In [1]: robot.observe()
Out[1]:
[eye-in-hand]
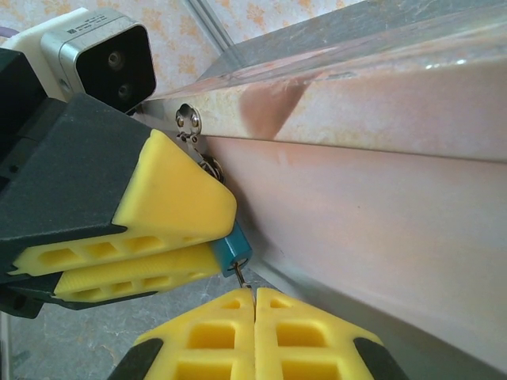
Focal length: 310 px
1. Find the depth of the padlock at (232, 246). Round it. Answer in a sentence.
The distance between the lens and the padlock at (232, 246) is 10 centimeters.
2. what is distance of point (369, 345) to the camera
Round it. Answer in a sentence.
Point (369, 345) lies at roughly 6 centimeters from the camera.
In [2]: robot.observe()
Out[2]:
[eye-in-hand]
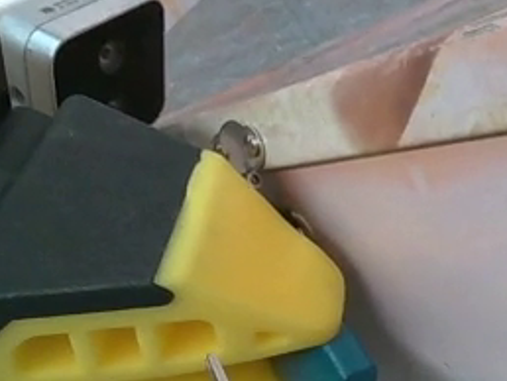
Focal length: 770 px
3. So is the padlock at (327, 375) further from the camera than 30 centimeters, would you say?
No
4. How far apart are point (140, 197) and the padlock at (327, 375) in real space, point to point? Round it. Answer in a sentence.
Point (140, 197) and the padlock at (327, 375) are 5 centimeters apart.
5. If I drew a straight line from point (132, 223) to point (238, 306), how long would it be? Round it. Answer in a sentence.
A string stretched from point (132, 223) to point (238, 306) would measure 2 centimeters.
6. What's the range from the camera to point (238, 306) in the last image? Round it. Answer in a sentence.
The z-distance from the camera to point (238, 306) in the last image is 13 centimeters.
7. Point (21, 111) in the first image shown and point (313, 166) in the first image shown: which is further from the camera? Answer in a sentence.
Comparing how far point (21, 111) in the first image shown and point (313, 166) in the first image shown are from the camera, the farther is point (21, 111) in the first image shown.
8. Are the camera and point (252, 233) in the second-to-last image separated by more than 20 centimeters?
No
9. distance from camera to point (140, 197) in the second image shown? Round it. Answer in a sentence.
Point (140, 197) in the second image shown appears at a camera distance of 14 centimeters.
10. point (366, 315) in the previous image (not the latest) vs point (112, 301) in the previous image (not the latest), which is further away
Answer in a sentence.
Of the pair point (366, 315) in the previous image (not the latest) and point (112, 301) in the previous image (not the latest), the one farther out is point (112, 301) in the previous image (not the latest).
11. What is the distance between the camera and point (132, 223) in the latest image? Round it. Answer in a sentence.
Along the camera's viewing axis, point (132, 223) in the latest image is 13 centimeters out.
